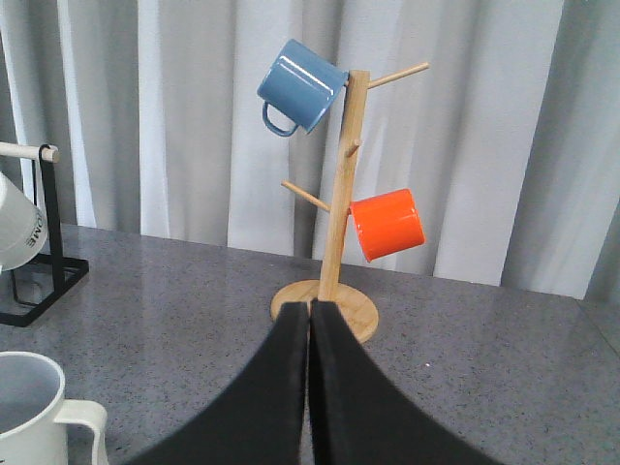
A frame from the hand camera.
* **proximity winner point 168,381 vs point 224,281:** Point 168,381
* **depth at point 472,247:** 67.7 cm
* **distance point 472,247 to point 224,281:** 34.9 cm
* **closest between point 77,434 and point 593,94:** Point 77,434
